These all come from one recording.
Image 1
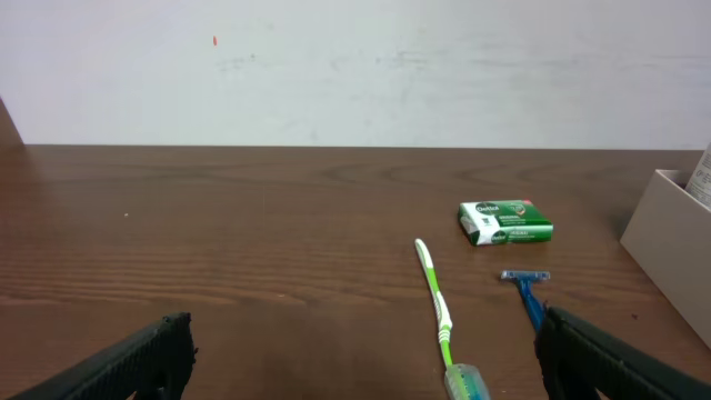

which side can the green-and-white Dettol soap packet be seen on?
right
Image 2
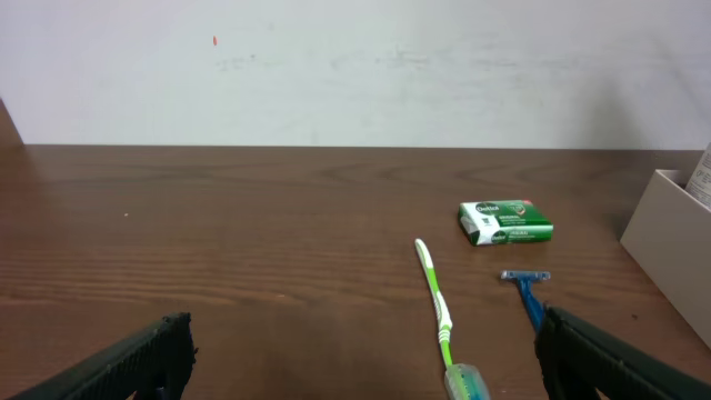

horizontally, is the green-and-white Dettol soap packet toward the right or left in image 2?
right
